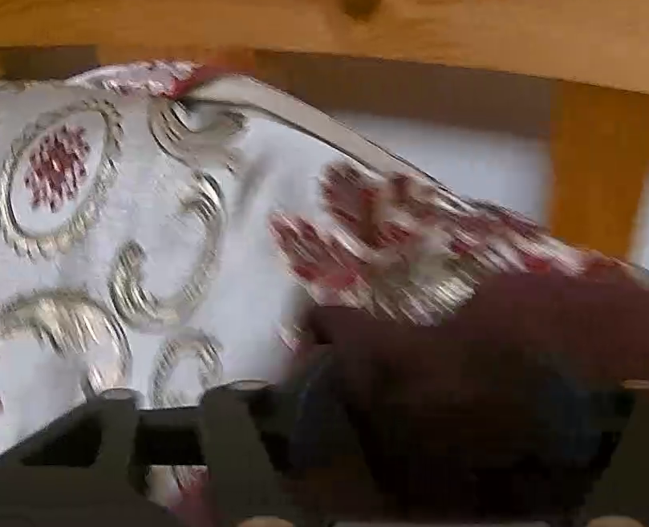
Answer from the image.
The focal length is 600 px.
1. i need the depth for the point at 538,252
That's 24.3 cm.
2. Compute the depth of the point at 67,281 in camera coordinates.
The depth is 26.3 cm.
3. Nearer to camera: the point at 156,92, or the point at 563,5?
The point at 563,5 is nearer.
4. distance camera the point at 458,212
About 26.8 cm from the camera.
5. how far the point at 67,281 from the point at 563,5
Roughly 24.6 cm.
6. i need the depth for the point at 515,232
Around 25.4 cm.
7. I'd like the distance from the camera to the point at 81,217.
Maybe 26.6 cm.
